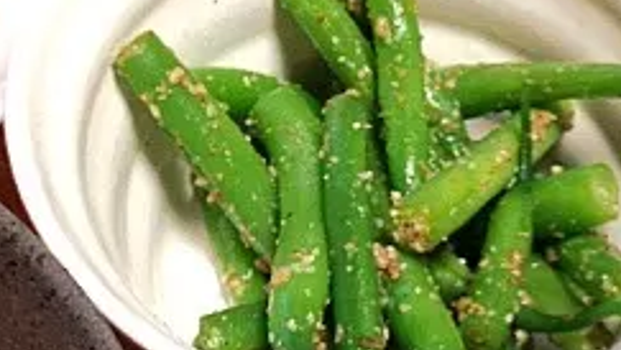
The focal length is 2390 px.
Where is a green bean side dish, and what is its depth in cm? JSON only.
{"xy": [399, 203], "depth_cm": 33.7}
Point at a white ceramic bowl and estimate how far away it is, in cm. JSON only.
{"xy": [476, 3], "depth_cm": 36.3}
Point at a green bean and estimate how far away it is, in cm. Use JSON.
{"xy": [353, 251], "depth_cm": 33.4}
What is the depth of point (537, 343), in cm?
34.3
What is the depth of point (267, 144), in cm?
34.9
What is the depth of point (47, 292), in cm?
28.8
